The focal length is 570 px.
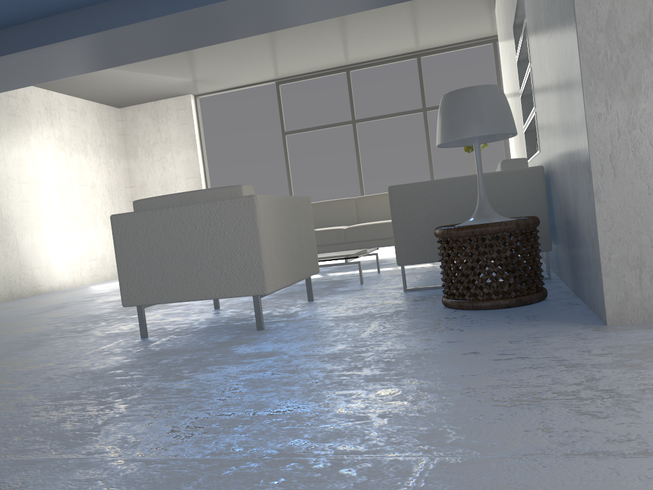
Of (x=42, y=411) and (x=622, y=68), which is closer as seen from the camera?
(x=42, y=411)

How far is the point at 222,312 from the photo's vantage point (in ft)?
10.6

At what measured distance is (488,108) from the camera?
7.65 ft

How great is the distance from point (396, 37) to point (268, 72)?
5.91 feet

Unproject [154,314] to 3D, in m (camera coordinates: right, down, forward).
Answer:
(-1.06, 0.43, 3.48)

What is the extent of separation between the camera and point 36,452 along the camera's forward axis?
4.22ft

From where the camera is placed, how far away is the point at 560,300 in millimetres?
2329

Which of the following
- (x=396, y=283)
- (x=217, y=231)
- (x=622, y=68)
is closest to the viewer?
(x=622, y=68)

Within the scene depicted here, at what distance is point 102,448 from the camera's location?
126cm

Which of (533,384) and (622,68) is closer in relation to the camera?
(533,384)

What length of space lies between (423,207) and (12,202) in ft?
17.3

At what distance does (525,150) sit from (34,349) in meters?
3.49

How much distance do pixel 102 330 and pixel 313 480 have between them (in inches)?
94.9

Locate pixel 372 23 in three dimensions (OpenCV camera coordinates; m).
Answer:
(0.50, -2.39, 6.09)

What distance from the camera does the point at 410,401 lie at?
1.32 metres

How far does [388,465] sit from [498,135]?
1943mm

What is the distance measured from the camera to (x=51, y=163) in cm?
702

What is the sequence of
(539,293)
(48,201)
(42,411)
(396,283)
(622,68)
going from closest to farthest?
(42,411) → (622,68) → (539,293) → (396,283) → (48,201)

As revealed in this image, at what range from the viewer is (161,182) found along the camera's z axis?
27.5ft

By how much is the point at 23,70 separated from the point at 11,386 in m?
1.51

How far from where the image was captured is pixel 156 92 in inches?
308

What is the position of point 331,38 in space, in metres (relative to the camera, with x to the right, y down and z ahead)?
(0.05, -2.35, 6.44)

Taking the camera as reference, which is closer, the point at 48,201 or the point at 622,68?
the point at 622,68
